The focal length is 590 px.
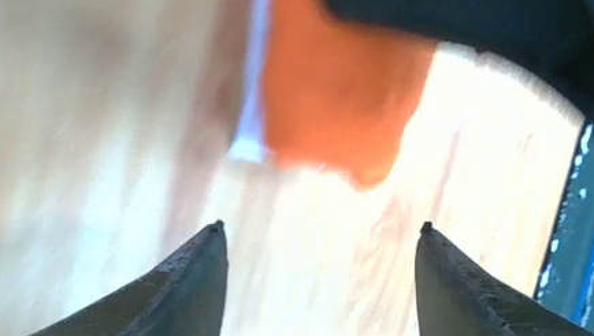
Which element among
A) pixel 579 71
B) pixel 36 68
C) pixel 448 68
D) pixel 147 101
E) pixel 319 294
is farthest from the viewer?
pixel 448 68

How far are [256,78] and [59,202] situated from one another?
7.6 cm

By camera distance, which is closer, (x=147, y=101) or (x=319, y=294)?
(x=147, y=101)

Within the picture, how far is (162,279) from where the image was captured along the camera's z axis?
0.344 ft

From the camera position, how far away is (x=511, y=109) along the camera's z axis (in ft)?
1.04

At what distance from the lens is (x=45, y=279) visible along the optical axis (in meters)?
0.18

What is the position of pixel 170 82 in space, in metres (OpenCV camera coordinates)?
(-0.040, -0.027, 0.190)

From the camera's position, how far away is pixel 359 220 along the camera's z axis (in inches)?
10.19

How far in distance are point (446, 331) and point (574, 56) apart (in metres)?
0.07

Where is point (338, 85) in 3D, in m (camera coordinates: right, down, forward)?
(0.013, -0.026, 0.185)

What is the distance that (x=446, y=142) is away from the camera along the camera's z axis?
11.28 inches

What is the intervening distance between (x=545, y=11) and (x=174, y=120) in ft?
0.38

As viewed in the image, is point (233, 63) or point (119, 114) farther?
point (233, 63)

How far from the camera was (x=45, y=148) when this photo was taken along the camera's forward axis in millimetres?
171

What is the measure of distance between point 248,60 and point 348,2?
49mm

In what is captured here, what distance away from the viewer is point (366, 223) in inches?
10.31

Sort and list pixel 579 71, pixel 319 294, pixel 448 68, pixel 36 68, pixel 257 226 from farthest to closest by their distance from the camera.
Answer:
pixel 448 68 → pixel 319 294 → pixel 257 226 → pixel 36 68 → pixel 579 71

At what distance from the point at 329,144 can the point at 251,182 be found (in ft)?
0.13

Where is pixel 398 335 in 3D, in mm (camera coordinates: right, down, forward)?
(51, 84, 294)

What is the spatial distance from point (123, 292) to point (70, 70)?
3.65 inches

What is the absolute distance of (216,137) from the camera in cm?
20.5

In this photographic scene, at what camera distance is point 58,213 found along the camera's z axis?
0.580 ft

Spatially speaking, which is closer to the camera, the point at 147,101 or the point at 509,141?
the point at 147,101
